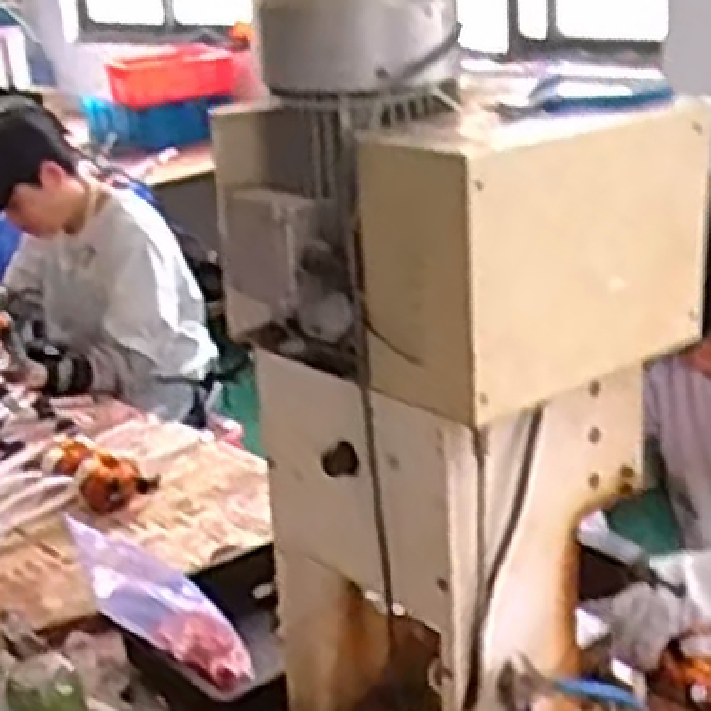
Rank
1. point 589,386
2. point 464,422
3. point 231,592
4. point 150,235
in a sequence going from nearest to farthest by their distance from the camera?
point 464,422, point 589,386, point 231,592, point 150,235

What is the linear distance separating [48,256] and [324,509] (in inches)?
58.18

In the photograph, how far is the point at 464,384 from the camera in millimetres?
911

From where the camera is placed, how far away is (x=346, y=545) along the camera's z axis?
1186 millimetres

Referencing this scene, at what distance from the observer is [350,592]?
122.4cm

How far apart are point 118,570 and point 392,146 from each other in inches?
25.14

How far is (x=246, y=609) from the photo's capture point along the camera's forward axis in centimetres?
146.7

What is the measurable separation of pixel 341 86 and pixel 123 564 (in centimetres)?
61.5

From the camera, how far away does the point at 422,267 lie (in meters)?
0.914

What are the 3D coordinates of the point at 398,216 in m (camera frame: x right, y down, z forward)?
(0.031, -0.101, 0.914)

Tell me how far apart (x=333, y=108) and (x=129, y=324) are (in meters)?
1.347

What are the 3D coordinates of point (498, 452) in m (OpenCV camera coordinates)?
(0.110, 0.075, 0.971)

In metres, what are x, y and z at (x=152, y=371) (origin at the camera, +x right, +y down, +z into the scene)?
(-0.375, 0.030, 2.314)

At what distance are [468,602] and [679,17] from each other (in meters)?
2.072

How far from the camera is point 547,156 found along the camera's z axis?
883 mm

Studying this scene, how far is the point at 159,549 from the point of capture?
167.0 centimetres

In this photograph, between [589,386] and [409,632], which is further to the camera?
[409,632]

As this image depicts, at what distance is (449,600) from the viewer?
39.17 inches

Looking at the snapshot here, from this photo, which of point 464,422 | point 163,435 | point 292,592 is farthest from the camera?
point 163,435

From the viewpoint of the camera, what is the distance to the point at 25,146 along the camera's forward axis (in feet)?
7.548

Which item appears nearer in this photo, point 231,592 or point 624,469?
point 624,469

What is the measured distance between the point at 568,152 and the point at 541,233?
0.197ft

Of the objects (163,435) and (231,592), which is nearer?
(231,592)
